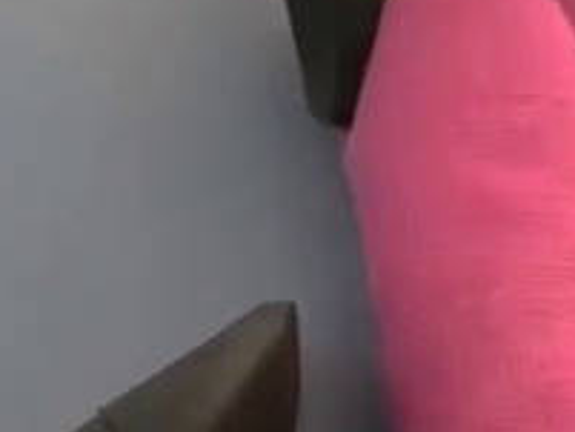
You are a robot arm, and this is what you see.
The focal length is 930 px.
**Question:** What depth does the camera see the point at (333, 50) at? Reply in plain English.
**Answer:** The camera depth at the point at (333, 50) is 13.0 centimetres.

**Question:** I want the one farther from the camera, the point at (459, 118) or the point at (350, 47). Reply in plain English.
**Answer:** In this photo, of the point at (459, 118) and the point at (350, 47), the more distant one is the point at (350, 47).

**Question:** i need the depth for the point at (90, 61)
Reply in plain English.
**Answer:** The camera sees the point at (90, 61) at a depth of 15.1 centimetres.

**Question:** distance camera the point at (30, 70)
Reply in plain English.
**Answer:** The camera is separated from the point at (30, 70) by 14.8 centimetres.

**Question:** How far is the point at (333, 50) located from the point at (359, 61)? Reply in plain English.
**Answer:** The segment joining the point at (333, 50) and the point at (359, 61) has a length of 0.4 centimetres.

